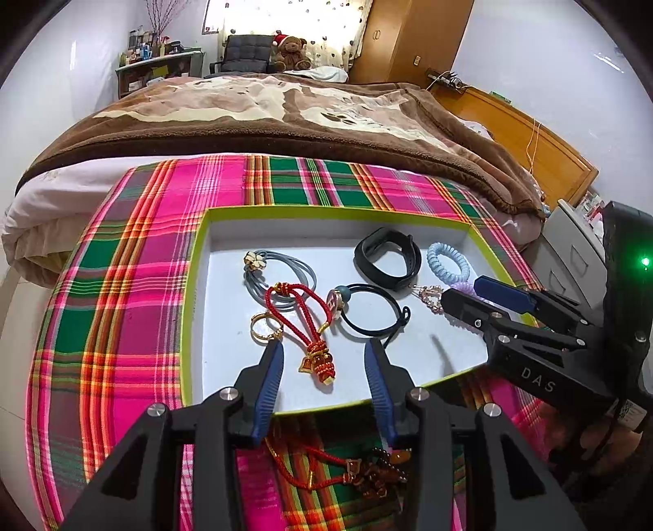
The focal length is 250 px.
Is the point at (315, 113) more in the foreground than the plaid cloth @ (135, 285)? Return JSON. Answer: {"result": false}
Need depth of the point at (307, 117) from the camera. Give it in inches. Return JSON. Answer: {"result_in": 26.7}
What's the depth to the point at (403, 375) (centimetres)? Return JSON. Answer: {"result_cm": 8.7}
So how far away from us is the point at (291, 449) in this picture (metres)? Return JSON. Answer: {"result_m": 0.117}
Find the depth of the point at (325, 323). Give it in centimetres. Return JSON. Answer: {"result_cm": 16.6}
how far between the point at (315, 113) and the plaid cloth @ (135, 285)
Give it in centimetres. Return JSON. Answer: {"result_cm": 80.3}
